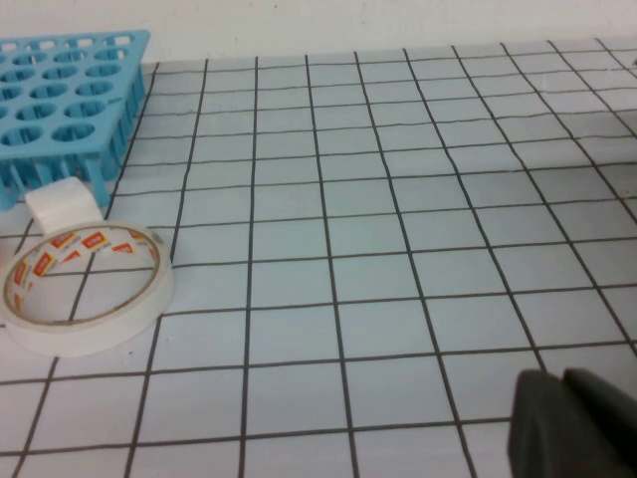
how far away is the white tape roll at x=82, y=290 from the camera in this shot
In this image, the depth of the white tape roll at x=82, y=290 is roughly 336 mm.
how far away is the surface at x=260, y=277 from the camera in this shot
In this image, the depth of the surface at x=260, y=277 is roughly 343 mm.
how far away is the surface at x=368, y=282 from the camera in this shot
In this image, the depth of the surface at x=368, y=282 is roughly 339 mm.
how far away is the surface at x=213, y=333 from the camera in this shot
In this image, the depth of the surface at x=213, y=333 is roughly 311 mm.
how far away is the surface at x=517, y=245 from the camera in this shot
In this image, the depth of the surface at x=517, y=245 is roughly 363 mm.
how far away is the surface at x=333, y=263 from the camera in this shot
In this image, the depth of the surface at x=333, y=263 is roughly 352 mm.
